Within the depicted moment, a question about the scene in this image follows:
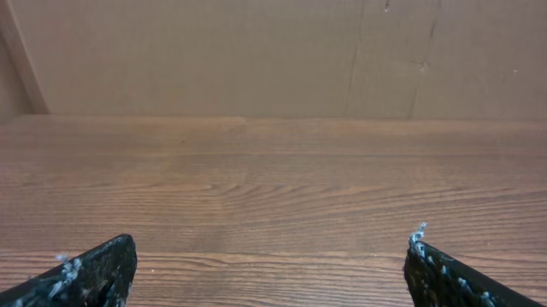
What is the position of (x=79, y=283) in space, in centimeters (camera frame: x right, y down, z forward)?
(-4.9, 3.2, 6.9)

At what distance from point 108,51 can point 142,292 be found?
1.648ft

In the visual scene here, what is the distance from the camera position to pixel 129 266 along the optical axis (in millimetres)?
91

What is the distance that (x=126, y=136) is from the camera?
53.6 centimetres

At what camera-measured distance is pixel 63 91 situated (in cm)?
60.4

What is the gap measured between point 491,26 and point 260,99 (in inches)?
18.77

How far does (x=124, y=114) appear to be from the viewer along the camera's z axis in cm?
62.4

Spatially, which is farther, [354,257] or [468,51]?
[468,51]

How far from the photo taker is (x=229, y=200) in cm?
37.3

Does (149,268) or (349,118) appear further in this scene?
(349,118)

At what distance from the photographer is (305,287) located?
26.5 cm

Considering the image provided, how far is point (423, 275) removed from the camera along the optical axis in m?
0.085

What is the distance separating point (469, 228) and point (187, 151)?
428 mm

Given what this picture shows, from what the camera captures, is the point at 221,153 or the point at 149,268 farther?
the point at 221,153

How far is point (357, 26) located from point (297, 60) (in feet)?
0.425

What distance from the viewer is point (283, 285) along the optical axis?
0.267 m

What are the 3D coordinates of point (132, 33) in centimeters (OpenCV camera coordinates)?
(-28.1, -23.8, 54.4)
